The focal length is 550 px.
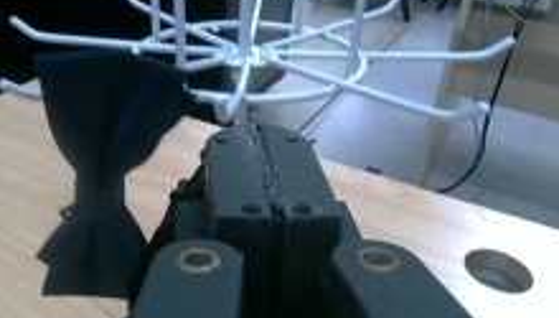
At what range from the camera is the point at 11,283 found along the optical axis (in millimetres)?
372

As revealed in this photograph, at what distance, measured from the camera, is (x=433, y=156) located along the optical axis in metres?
1.762

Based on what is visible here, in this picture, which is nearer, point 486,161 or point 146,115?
point 146,115

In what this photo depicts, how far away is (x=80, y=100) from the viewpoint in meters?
0.171

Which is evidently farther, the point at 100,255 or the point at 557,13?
the point at 557,13

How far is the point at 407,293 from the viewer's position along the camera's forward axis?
0.068 metres

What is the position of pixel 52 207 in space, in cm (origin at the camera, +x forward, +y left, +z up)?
(44.9, 19.3, -4.1)

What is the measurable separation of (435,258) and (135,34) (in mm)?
1242

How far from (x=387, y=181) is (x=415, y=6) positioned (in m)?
3.196

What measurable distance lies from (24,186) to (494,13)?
1257 mm

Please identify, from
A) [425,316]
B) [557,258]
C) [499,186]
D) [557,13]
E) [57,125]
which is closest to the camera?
[425,316]

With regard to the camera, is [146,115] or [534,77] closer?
[146,115]

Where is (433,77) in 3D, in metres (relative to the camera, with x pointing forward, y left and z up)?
(2.506, -0.660, 0.357)

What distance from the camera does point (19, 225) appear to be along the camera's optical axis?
1.396 ft

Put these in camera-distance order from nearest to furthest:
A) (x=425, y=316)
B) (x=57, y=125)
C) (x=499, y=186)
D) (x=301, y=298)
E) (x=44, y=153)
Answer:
(x=425, y=316), (x=301, y=298), (x=57, y=125), (x=44, y=153), (x=499, y=186)

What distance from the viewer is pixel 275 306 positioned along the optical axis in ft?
0.278

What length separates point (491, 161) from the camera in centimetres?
194.7

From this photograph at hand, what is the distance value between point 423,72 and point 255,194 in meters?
2.579

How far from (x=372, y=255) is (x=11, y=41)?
5.066ft

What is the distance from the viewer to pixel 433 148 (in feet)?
5.636

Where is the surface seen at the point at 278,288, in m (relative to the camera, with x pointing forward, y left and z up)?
(0.084, 0.000, -0.019)

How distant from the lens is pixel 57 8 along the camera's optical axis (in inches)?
56.79

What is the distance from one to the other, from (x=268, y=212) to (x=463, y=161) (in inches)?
74.73
